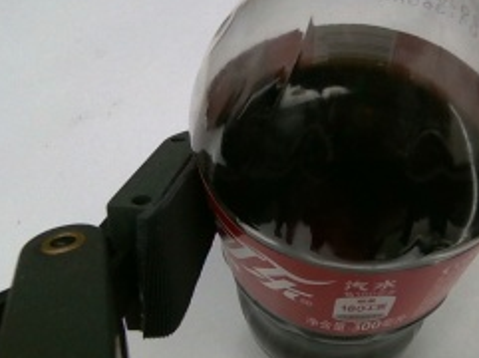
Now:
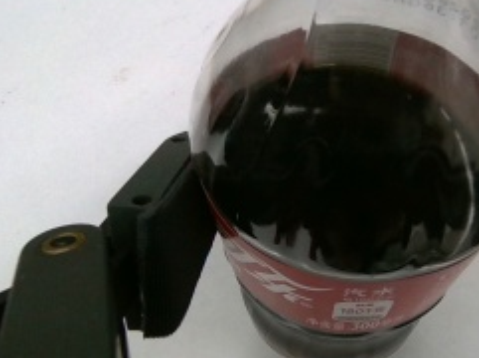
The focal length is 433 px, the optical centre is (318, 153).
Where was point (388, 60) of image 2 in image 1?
moved
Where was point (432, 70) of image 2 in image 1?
moved
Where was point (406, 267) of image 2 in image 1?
on the gripper
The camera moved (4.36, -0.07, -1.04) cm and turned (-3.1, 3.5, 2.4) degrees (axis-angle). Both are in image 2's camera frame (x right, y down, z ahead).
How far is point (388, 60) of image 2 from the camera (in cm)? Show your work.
In image 1: it moved, so can't triangulate
Depth ~ 6.0 cm
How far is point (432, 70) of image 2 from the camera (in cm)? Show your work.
In image 1: it moved, so can't triangulate
Depth ~ 6.1 cm
